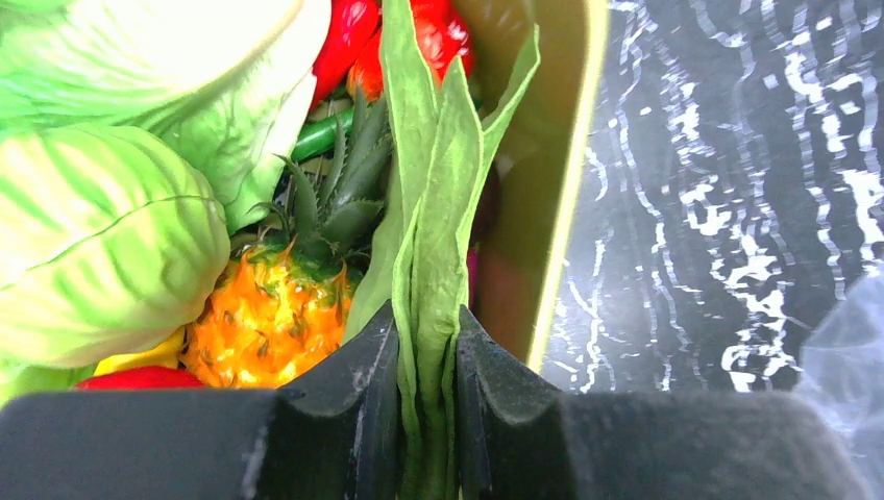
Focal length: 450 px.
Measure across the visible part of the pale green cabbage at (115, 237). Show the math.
True size ≈ 8.3 cm
Opposite edges: (115, 127), (115, 353)
Apparent size = 353 - 127 = 226 px
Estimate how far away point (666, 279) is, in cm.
34.7
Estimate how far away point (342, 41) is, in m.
0.234
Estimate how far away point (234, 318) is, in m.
0.210
